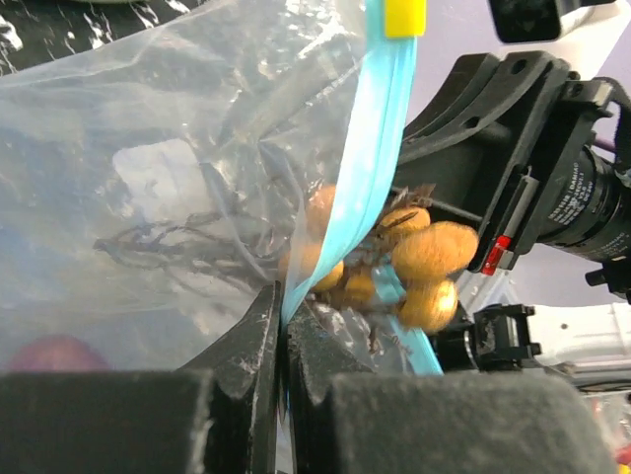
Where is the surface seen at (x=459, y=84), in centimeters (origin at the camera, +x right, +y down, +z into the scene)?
(7.0, -7.5, 21.4)

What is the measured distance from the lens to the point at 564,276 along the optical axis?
0.770m

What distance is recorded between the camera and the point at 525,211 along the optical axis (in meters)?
0.201

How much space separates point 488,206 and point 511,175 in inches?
0.66

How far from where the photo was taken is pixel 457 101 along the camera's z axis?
0.682 ft

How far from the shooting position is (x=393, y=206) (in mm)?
188

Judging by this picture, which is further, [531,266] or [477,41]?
[531,266]

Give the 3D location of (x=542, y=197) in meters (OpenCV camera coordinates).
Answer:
(0.102, -0.018, 0.198)

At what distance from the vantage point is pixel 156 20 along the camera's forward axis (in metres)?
0.500

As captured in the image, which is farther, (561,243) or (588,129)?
(561,243)

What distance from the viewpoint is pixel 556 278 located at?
0.779 metres

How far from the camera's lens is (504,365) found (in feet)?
1.765

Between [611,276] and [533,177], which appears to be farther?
[611,276]

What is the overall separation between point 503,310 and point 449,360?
0.106 metres

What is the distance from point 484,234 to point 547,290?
694 mm

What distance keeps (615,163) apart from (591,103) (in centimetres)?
5.5

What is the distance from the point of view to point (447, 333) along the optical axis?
24.33 inches
